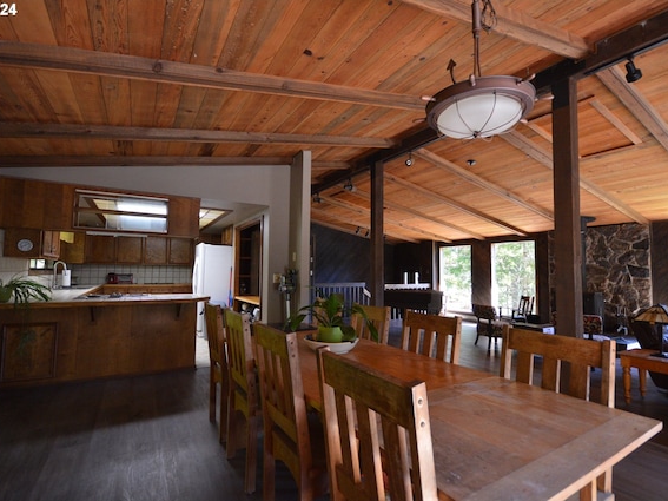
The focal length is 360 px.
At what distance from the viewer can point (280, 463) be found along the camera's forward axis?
8.00ft

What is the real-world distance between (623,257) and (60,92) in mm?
8867

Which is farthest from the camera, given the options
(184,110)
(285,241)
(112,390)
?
(285,241)

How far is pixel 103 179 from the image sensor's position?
4196 millimetres

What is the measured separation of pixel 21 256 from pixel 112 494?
321 cm

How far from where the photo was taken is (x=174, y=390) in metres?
3.73

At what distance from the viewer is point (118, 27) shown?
2023 mm

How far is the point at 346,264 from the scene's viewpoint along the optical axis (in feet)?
37.2

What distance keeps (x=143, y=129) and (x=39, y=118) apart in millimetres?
754

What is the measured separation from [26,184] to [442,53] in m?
4.31

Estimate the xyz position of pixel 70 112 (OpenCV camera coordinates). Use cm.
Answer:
(-214, -112, 295)

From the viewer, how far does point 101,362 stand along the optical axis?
13.2 ft

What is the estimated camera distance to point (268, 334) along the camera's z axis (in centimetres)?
167

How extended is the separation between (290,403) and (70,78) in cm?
259

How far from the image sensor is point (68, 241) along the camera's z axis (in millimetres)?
5253

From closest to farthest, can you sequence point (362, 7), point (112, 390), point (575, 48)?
point (362, 7)
point (575, 48)
point (112, 390)

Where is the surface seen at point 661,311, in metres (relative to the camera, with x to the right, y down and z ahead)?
(3.16, 0.59, 3.40)

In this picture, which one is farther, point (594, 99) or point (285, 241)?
point (285, 241)

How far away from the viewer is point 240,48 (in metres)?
2.31

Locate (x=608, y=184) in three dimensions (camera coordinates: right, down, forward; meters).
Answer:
(4.13, -0.99, 5.31)

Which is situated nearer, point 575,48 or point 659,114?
point 575,48

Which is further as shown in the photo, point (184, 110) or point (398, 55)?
point (184, 110)

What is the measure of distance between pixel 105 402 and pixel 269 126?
3.10 metres
